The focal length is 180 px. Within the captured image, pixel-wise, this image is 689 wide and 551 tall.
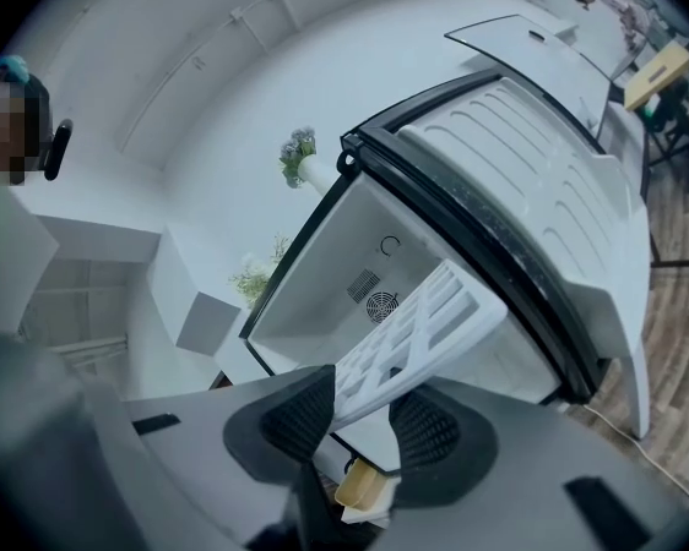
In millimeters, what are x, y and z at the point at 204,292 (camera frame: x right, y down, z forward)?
(-576, 63, 666)

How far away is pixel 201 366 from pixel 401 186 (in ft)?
4.618

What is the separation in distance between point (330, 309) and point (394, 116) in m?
0.432

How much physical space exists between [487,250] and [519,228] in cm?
4.0

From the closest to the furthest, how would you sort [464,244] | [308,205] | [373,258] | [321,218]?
[464,244] < [321,218] < [373,258] < [308,205]

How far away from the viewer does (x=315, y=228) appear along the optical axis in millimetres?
245

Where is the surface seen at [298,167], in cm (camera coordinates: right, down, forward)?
(-12.2, -28.2, 44.2)

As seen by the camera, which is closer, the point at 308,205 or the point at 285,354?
the point at 285,354

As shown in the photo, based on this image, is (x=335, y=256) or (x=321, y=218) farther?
(x=335, y=256)

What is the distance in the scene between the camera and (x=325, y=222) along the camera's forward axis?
0.239 m

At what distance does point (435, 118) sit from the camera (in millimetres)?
167

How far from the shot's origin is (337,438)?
0.955 ft

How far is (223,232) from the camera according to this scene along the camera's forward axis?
85.1 centimetres

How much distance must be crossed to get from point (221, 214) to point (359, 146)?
0.981m

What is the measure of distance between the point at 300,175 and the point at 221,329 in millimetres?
770

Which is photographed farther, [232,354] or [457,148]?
[232,354]

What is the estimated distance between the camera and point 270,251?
760 mm

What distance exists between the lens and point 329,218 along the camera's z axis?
0.778ft

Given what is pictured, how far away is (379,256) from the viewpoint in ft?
1.378

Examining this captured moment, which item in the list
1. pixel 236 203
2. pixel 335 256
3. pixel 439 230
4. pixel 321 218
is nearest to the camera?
pixel 439 230

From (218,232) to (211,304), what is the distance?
393 mm

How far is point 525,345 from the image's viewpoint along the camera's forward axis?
0.163 metres

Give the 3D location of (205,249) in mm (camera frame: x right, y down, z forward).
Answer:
(-725, -141, 849)
